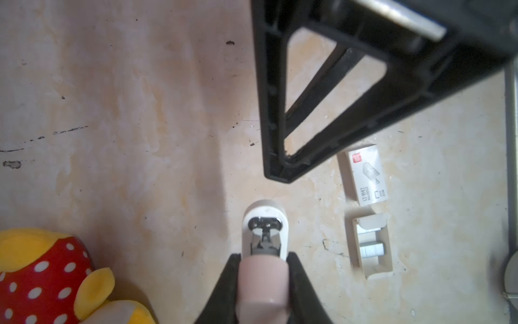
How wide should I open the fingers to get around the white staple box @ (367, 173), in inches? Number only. 1.2
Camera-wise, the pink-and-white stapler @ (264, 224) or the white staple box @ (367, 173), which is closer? pink-and-white stapler
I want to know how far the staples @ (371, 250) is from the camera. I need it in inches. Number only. 7.8
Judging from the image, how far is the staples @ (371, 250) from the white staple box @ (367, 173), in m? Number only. 0.079
